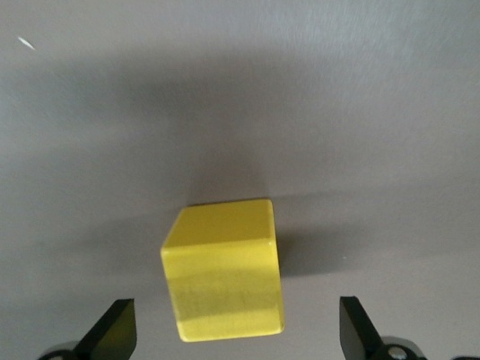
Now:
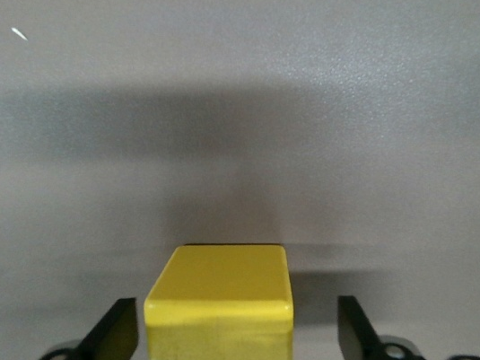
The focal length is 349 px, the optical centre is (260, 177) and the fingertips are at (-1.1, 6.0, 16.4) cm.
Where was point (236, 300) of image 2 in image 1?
[231, 242]
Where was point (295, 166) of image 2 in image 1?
[278, 127]
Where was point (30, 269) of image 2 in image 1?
[65, 239]
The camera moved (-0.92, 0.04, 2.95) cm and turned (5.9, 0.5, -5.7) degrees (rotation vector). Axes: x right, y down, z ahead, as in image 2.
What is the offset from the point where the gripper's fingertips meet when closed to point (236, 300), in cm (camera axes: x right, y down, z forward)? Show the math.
In image 1: (231, 242)
Lens distortion: small
Without the rotation = (231, 242) rotated by (-5.9, -0.5, 5.7) degrees = (219, 277)
Shift in y = 277 - 300 = -23 px
Pixels from centre = 277 - 177 = 100 px
Depth = (focal length * move down - pixels from centre * move ahead) / shift = (349 * 0.04 - 100 * 2.95) / (-23) = (13.96 - 295) / (-23) = -281.04 / (-23) = 12.2 cm
Right of the camera = (x - centre x) * depth / focal length = (236 - 260) * 12.2 / 349 = -0.8 cm
Down from the camera = (y - centre y) * depth / focal length = (300 - 177) * 12.2 / 349 = 4.3 cm
From the fingertips = (right, down, depth) - fingertips = (-0.8, 4.3, 12.2) - (-1.1, 6.0, 16.4) = (0.3, -1.7, -4.2) cm
Would closing now pinch that exact spot? no
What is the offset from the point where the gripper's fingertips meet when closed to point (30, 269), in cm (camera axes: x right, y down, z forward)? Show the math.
In image 1: (65, 239)
Lens distortion: small, but the parallax is too slight for a reliable depth
Estimated depth ~ 16.2 cm
Right of the camera ~ -10.8 cm
Down from the camera ~ 4.4 cm
From the fingertips = (right, down, depth) - fingertips = (-10.8, 4.4, 16.2) - (-1.1, 6.0, 16.4) = (-9.7, -1.6, -0.2) cm
Would closing now pinch that exact spot? no
